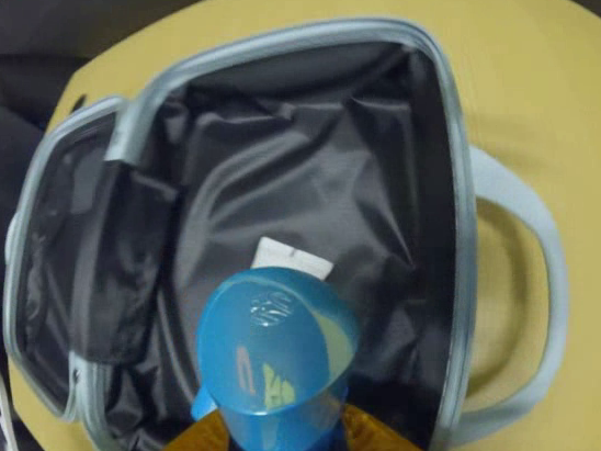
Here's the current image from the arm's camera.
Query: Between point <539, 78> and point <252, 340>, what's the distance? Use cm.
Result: 38.5 cm
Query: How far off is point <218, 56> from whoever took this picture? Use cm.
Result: 26.6 cm
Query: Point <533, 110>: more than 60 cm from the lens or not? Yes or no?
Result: No
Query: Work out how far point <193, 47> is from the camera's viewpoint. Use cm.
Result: 46.2 cm
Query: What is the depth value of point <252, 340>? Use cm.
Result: 6.5 cm
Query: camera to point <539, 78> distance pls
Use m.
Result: 0.278 m
